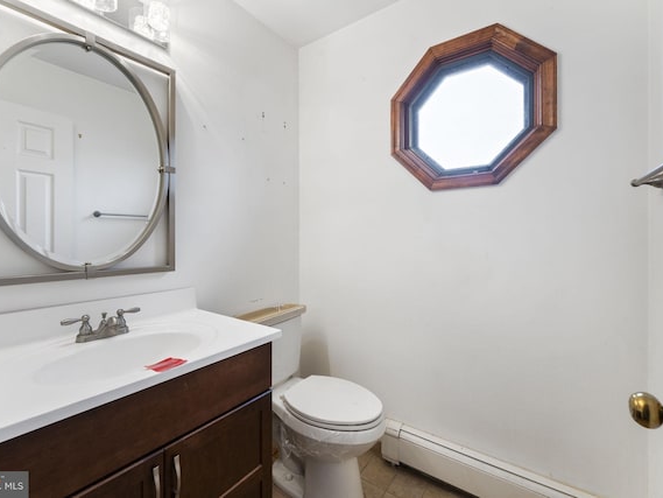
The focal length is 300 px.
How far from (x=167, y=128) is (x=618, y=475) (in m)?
2.19

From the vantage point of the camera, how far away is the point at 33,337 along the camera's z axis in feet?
2.87

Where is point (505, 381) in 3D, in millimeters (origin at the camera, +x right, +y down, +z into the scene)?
(754, 579, 1339)

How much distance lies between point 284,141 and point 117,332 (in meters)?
1.33

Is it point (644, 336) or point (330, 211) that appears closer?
point (644, 336)

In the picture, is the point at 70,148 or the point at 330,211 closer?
the point at 70,148

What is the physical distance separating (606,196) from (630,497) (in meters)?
1.09

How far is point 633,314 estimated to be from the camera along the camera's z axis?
1.12 metres

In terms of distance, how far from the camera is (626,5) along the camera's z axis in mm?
1109

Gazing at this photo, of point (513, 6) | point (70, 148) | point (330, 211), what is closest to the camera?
point (70, 148)

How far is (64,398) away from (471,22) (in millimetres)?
1927

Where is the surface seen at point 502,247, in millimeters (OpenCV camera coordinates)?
(744, -6, 1340)

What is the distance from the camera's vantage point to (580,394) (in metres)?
1.20

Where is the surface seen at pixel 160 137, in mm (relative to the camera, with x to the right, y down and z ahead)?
(-699, -456, 1193)

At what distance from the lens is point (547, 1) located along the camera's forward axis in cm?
122

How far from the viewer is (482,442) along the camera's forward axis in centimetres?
138

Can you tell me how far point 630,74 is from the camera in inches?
43.5

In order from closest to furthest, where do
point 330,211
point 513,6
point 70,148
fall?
1. point 70,148
2. point 513,6
3. point 330,211

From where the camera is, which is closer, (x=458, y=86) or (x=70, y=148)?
(x=70, y=148)

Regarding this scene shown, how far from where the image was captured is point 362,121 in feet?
5.49

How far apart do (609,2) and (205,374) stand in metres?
1.87

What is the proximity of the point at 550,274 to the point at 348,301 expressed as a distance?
3.14 ft

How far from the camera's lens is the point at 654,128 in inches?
41.2
